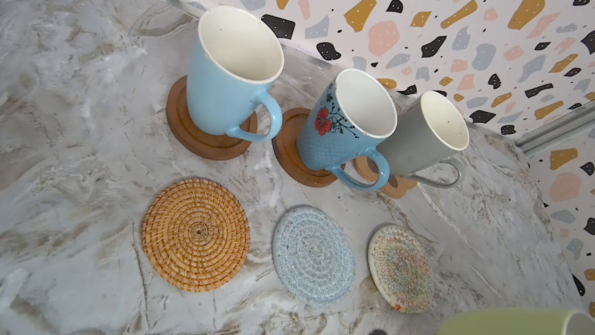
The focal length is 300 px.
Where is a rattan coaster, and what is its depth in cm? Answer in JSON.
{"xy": [196, 239], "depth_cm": 29.5}
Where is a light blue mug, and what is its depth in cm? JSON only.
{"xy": [238, 56], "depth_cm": 31.2}
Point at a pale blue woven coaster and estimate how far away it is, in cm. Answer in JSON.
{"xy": [311, 253], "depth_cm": 33.9}
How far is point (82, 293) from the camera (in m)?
0.244
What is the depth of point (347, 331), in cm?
32.8
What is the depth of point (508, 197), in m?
0.578
